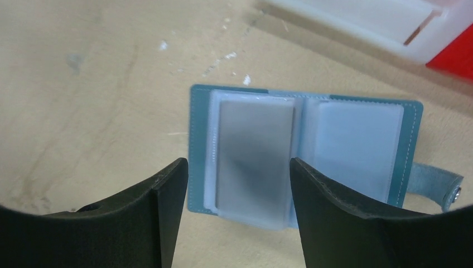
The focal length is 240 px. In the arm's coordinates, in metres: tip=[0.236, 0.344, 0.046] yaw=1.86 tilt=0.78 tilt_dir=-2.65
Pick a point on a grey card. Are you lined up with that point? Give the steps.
Grey card: at (254, 151)
Where the gripper would land if lowered vertically: (247, 152)
Error right in the image ~ 0.005 m
Error up in the image ~ 0.002 m
Image right, in the arm's axes = (cos(yaw), sin(yaw)) = (cos(1.86), sin(1.86)) = (-0.285, 0.958)
Image up, in the arm's axes = (-sin(yaw), cos(yaw)) = (-0.958, -0.285)
Move = error right * image right + error up * image up = 0.005 * (-0.285, 0.958) + 0.002 * (-0.958, -0.285) = (-0.003, 0.004) m
Goal = tip + move = (0.236, 0.344) + (-0.003, 0.004) = (0.233, 0.348) m
Length of the move = sqrt((-0.003)**2 + 0.004**2) = 0.005 m
Lined up (within 0.02 m)? 0.005 < 0.02, so yes
